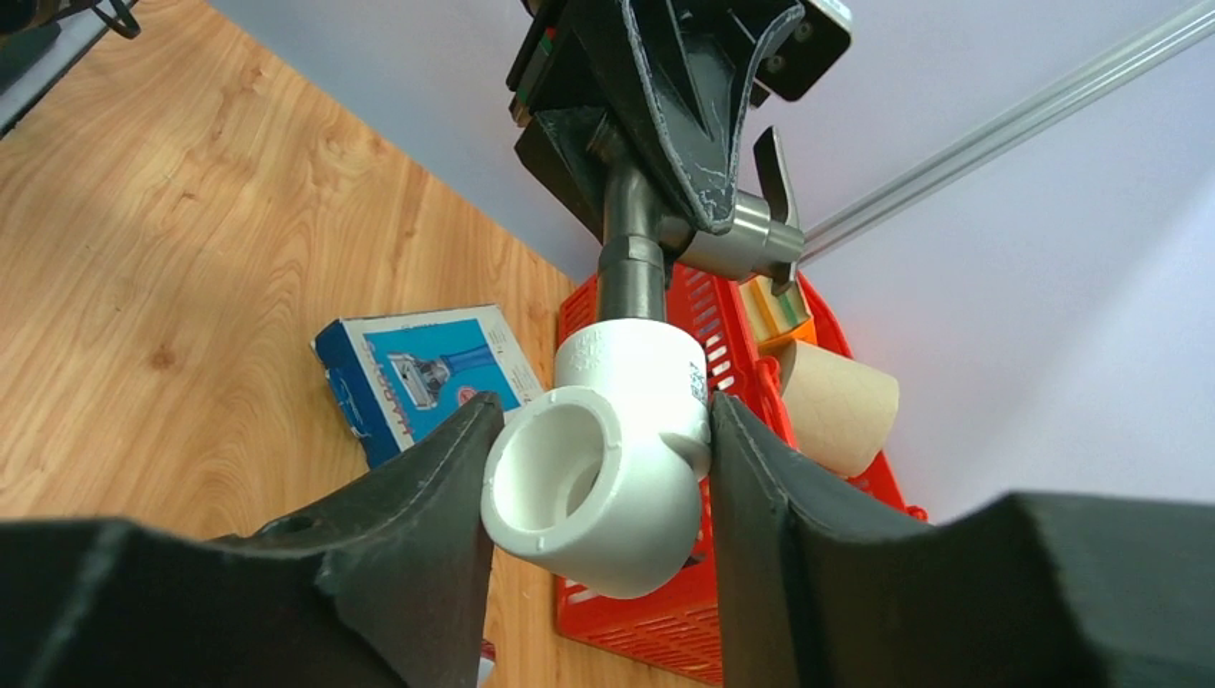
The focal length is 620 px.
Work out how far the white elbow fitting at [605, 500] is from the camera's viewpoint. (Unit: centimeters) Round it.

Approx. 12 cm

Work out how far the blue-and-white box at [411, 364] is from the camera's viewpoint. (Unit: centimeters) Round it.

Approx. 47 cm

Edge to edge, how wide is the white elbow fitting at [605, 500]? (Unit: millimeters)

Approx. 41 mm

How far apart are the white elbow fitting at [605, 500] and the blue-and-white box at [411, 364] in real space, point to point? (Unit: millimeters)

Approx. 379 mm

